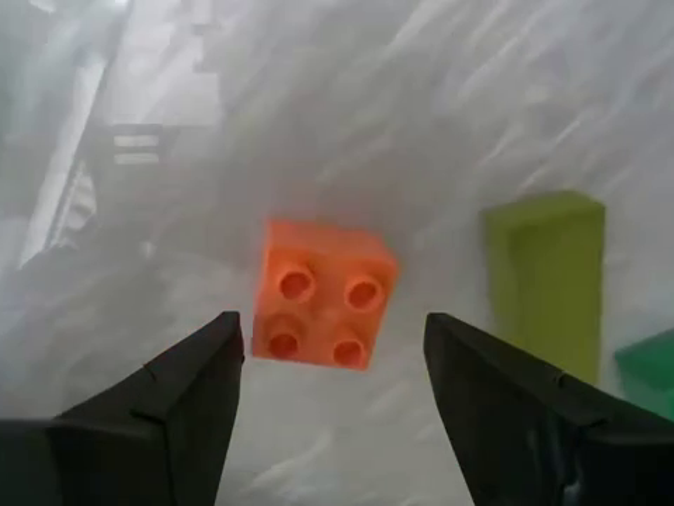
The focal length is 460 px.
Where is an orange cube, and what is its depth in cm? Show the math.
Location: (322, 295)
Edge pixels: (260, 285), (385, 305)
Size in the image = sqrt((385 - 260)^2 + (305 - 285)^2) = 127 px
Actual size: about 3.0 cm
Distance from the camera = focal length * actual size / size in the image = 460 * 3.0 / 127 = 10.9 cm
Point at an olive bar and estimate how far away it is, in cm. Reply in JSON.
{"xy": [545, 274], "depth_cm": 11.5}
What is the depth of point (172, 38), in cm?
10.5
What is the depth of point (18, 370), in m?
0.140
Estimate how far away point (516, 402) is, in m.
0.069
